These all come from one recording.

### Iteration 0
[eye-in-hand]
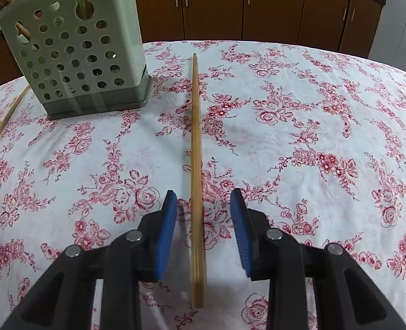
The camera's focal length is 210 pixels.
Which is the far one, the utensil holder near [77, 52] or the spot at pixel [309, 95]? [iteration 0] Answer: The spot at pixel [309, 95] is further away.

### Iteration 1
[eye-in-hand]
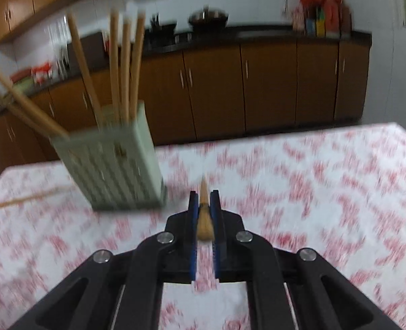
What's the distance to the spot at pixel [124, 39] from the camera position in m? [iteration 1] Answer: About 0.130 m.
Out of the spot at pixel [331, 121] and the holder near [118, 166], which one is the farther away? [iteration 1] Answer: The spot at pixel [331, 121] lies farther out.
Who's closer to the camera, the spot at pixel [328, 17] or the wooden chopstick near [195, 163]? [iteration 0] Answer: The nearer one is the wooden chopstick near [195, 163].
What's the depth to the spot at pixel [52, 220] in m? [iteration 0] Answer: Around 0.122 m.
